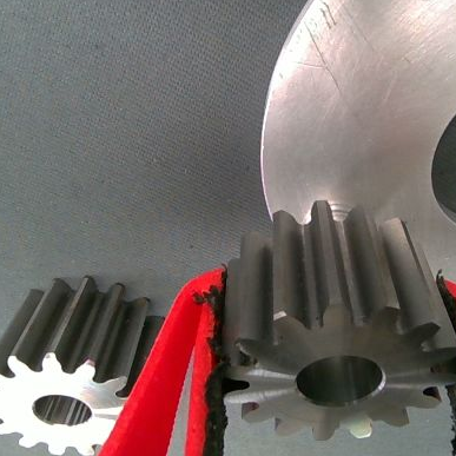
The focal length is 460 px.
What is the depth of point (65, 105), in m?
0.115
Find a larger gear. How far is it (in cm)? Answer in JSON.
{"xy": [339, 338], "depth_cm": 7.5}
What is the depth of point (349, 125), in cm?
11.2
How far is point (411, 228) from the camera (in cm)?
13.0
